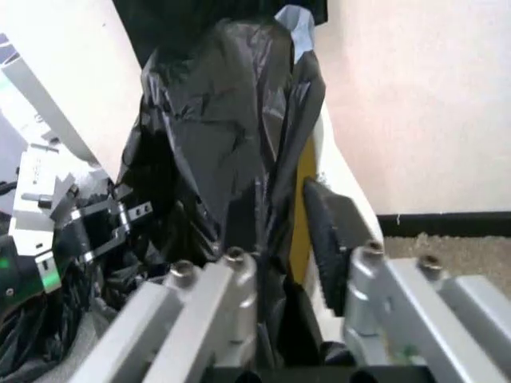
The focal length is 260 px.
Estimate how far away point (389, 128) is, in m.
0.444
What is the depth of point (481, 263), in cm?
50.2
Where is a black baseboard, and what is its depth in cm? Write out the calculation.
Pixel: (449, 223)
Edges: (444, 214), (444, 235)
Size in the image = 235 - 214 = 21 px
True size ≈ 4.4 cm
Depth = focal length * true size / size in the image = 260 * 4.4 / 21 = 54.5 cm
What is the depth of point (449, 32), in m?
0.331
